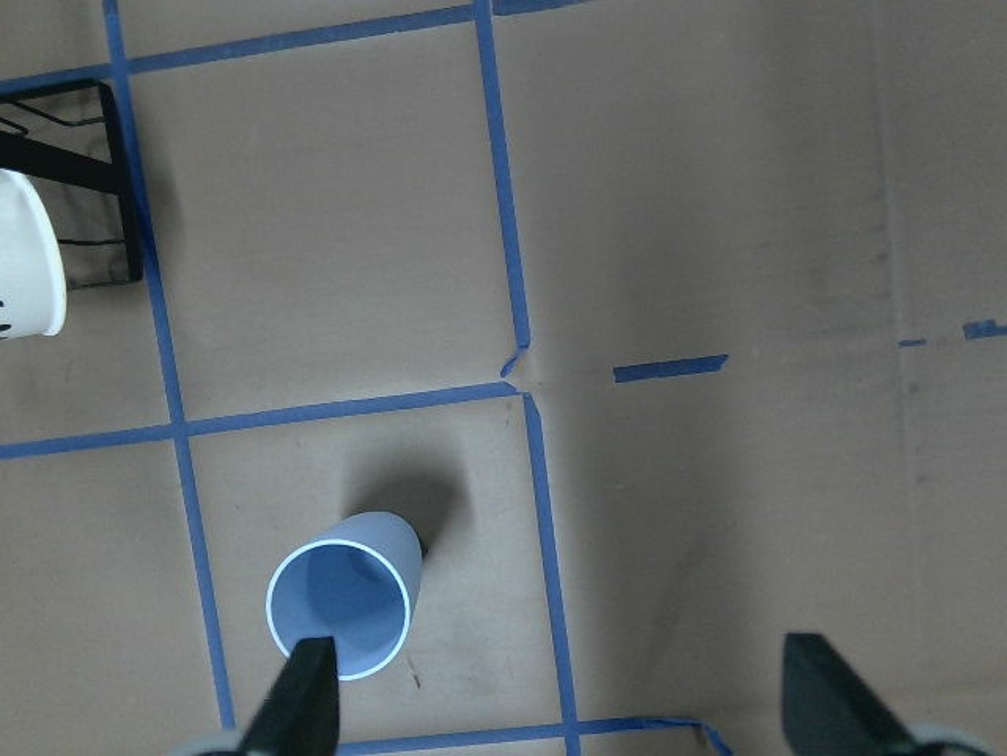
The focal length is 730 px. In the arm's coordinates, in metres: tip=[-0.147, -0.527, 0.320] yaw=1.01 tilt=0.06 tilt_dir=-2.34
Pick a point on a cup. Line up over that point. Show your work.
Cup: pixel (33, 284)
Spot straight below the gripper: (556, 422)
Offset right in the picture ≈ -0.271 m
Offset up in the picture ≈ 0.089 m
Picture right, in the arm's axes = (cos(yaw), sin(yaw)) = (cos(1.01), sin(1.01)) = (0.532, 0.847)
Picture up, in the arm's axes = (-sin(yaw), cos(yaw)) = (-0.847, 0.532)
Move = offset right · picture right + offset up · picture up = -0.271 · (0.532, 0.847) + 0.089 · (-0.847, 0.532) = (-0.220, -0.182) m
Target = tip + move = (-0.147, -0.527) + (-0.220, -0.182) = (-0.367, -0.709) m
Length of the move = √((-0.220)² + (-0.182)²) = 0.286 m
Lined up before moving (within 0.02 m)? 0.286 ≥ 0.02, so no
